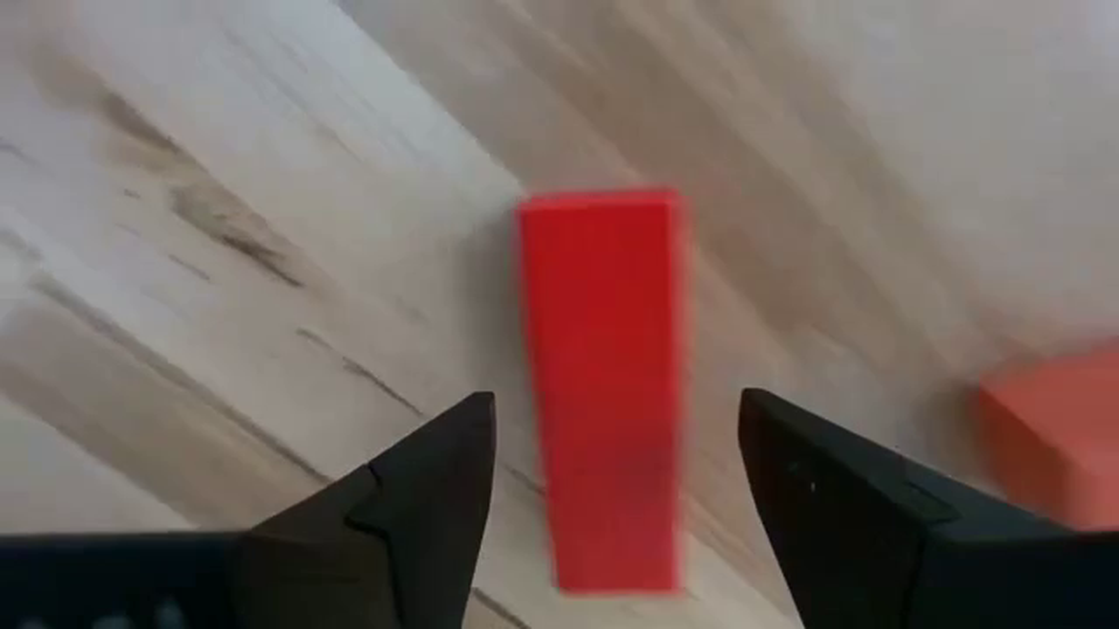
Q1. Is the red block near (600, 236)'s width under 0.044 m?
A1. yes

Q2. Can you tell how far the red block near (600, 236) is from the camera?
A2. roughly 0.101 m

